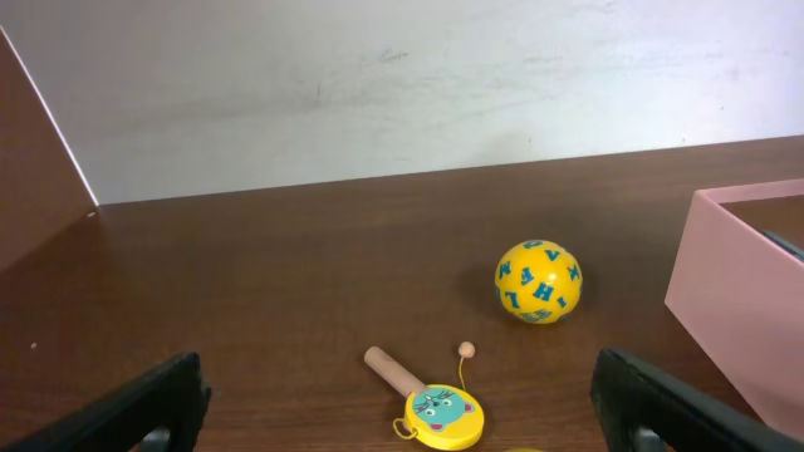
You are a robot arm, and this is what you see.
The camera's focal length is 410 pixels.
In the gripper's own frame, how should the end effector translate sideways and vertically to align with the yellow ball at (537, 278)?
right 4.0 inches and down 4.0 inches
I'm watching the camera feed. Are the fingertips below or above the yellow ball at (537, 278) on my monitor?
below
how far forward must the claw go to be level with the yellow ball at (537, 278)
approximately 7.7 inches
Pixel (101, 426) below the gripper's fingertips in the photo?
yes
